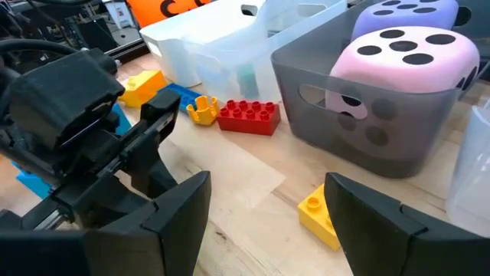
How far does the pink die at x=410, y=60 lie from the point of view of this shot (m)? Roughly is fine. Format: JSON
Answer:
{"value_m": 0.16}
Does the yellow block at x=145, y=83 lie left or right of the jaws? Format: JSON
Answer:
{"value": "left"}
Tell me if the tool tip is pointed at the red block at x=246, y=117 with no more than 0.009 m of miss. Format: JSON
Answer:
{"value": false}
The pink die at x=410, y=60 on the left side of the tool? Format: JSON
Answer:
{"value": false}
